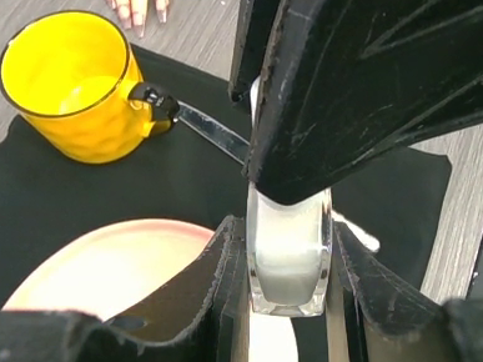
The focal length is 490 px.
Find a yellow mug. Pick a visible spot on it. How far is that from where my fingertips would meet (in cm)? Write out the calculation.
Where the fingertips would meet: at (288, 228), depth ≈ 14.9 cm
Yellow mug: at (69, 73), depth ≈ 38.9 cm
Ahead = object depth - fingertip depth = 38.9 - 14.9 = 24.0 cm
Right of the fingertips ≈ -18.1 cm
Down from the fingertips ≈ -9.5 cm
Total distance = √(ahead² + right² + down²) = √(24.0² + (-18.1)² + (-9.5)²) = 31.5 cm
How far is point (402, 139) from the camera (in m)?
0.086
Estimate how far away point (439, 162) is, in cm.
39.0
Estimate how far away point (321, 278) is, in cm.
11.9
